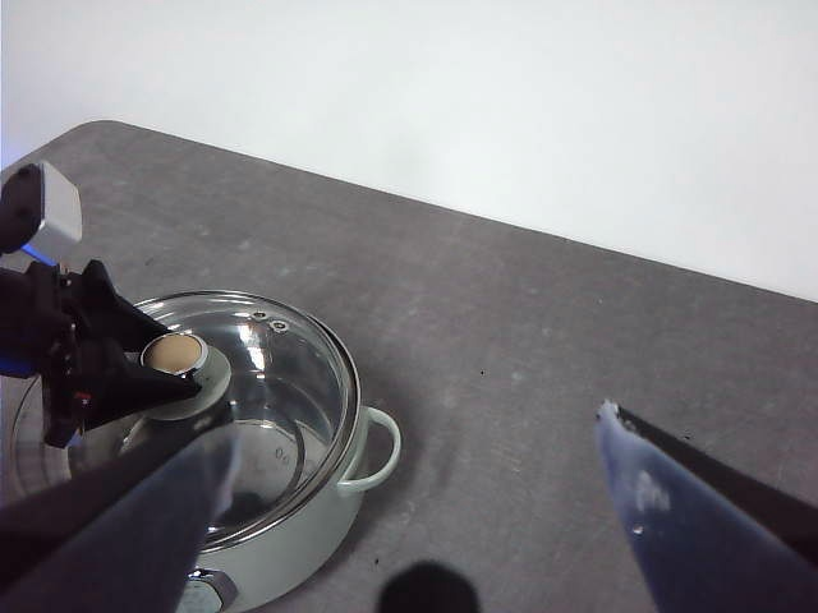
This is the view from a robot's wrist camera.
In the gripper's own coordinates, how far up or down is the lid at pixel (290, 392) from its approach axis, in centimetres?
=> 21 centimetres down
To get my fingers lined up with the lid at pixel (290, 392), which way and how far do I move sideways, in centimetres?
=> 12 centimetres left
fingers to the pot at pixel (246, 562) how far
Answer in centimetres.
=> approximately 32 centimetres
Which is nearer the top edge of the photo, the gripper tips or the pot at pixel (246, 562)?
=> the gripper tips
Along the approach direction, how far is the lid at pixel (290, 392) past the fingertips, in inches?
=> approximately 15 inches
